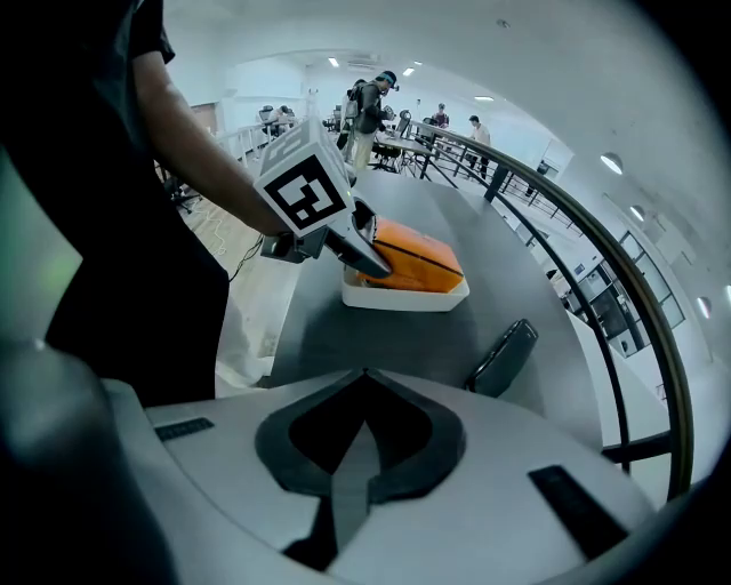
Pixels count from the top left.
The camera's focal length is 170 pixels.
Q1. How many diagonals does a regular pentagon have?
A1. A regular pentagon has five diagonals.

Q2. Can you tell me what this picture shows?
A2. A fisheye view from a gripper shows a person using another gripper with a black and white marker on it to handle an orange item in a white tray on a grey table, with people working in a bright room behind.

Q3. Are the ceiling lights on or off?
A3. They are on.

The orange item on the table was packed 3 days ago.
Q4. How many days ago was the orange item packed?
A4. 3 days ago.

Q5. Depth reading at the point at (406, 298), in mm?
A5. The range from the camera to the point at (406, 298) is 274 mm.

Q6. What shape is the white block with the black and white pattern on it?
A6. It is roughly a cube.

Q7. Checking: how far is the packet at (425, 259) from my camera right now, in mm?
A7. The packet at (425, 259) is at a depth of 234 mm.

